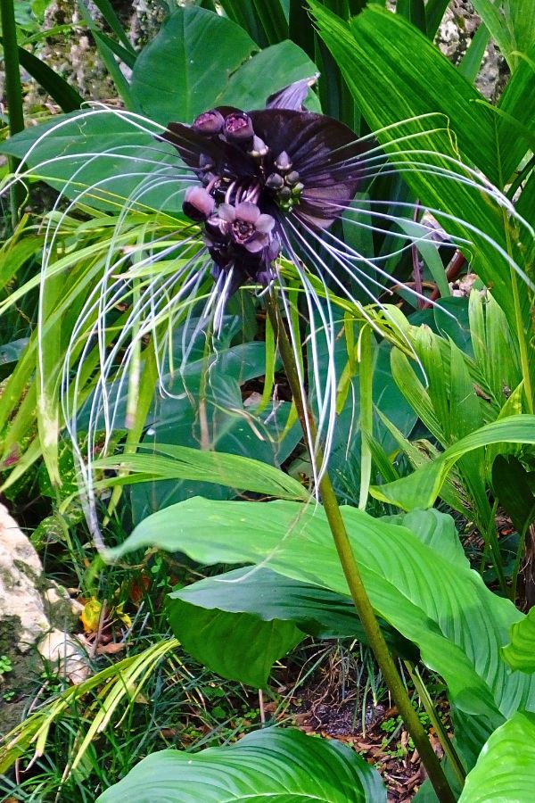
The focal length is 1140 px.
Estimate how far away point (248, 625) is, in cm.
157.9
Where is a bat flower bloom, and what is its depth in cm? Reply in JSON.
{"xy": [263, 180], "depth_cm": 108.4}
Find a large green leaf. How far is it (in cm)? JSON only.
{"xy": [260, 620], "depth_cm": 157.8}
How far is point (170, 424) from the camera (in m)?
1.99
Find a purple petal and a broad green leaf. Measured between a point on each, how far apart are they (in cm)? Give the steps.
Purple petal: pixel (315, 159), depth ≈ 110.6 cm
Broad green leaf: pixel (431, 120), depth ≈ 148.6 cm
Difference across the image ≈ 21.3 cm
Depth difference = 148.6 − 110.6 = 38.0 cm
Total distance = √(difference across the image² + depth difference²) = √(21.3² + 38.0²) = 43.6 cm
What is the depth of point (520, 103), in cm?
148.9
